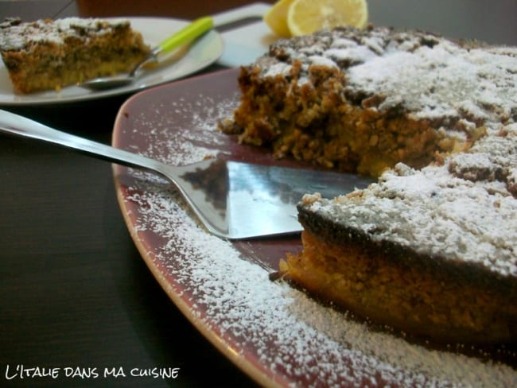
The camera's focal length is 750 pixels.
depth reading for the spot at pixel (125, 29) (centimetres): 71.1
sensor-to-green utensil handle distance (centimetres): 74.9
Euclidean the green utensil handle seen at (186, 34)–the spot at pixel (125, 29) (centimetres): 6.6
the spot at pixel (250, 176) depth from viewpoint (centimetres): 56.0
the spot at pixel (146, 234) camera distance (centimetres): 48.9
